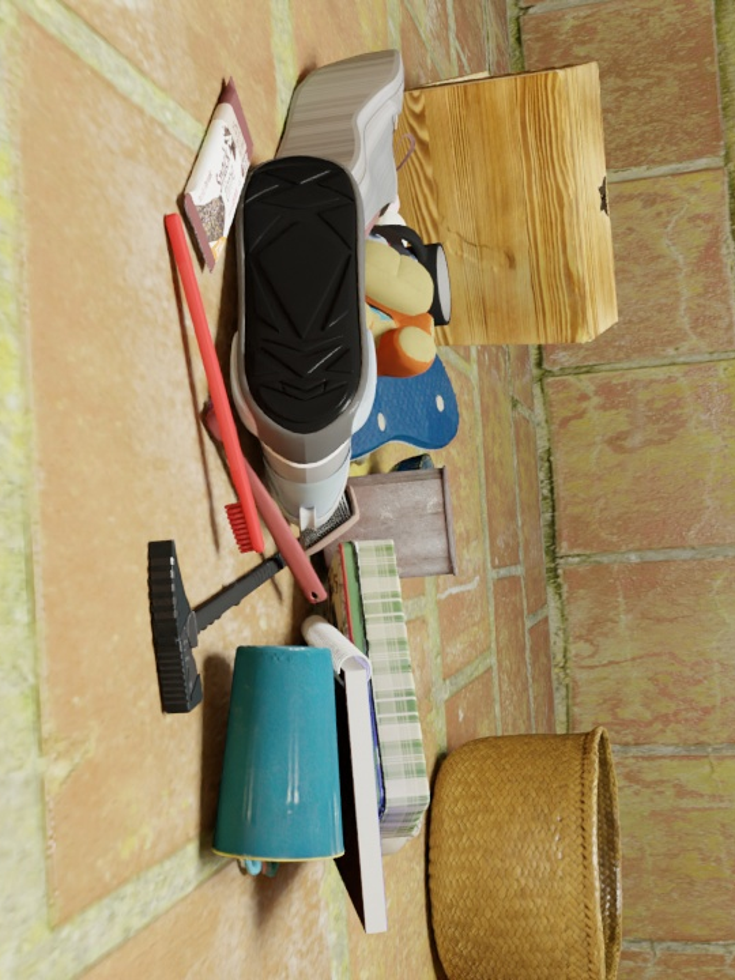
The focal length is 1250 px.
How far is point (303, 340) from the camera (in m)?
0.84
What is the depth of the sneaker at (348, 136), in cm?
103.0
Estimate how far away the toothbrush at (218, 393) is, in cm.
76.2
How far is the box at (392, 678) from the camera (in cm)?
92.5
